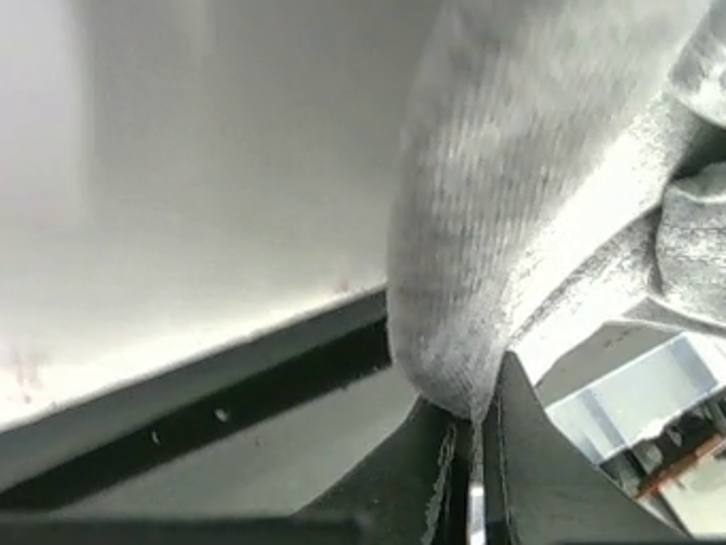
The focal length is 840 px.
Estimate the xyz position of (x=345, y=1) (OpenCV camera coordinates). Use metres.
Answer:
(-0.002, -0.028, 0.085)

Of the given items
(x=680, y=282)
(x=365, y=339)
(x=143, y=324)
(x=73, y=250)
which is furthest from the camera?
(x=365, y=339)

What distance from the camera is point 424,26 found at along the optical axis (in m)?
0.096

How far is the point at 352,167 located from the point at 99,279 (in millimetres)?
35

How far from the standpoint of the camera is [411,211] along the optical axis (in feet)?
0.323

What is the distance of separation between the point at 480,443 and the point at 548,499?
0.066ft

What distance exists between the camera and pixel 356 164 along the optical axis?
0.372ft

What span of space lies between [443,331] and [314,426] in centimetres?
8.6

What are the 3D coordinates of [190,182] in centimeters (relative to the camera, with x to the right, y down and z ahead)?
(-1.9, -1.0, 9.8)

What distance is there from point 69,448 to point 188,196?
0.063 metres

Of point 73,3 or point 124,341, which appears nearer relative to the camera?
point 73,3

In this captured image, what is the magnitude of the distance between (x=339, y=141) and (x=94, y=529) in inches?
3.01

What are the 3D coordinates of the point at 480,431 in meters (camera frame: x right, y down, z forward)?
(0.015, 0.020, 0.105)

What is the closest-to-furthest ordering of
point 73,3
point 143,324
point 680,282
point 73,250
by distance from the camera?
point 73,3 < point 73,250 < point 143,324 < point 680,282

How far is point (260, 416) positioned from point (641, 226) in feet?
0.280

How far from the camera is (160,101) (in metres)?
0.085

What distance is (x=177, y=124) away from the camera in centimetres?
8.9

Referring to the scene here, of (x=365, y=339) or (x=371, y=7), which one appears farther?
(x=365, y=339)

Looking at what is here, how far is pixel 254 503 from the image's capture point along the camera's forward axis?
215 millimetres

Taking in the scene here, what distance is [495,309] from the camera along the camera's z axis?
11.6cm

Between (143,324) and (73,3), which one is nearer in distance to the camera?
(73,3)

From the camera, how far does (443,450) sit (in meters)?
0.097

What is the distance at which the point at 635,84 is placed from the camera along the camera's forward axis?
0.086 meters
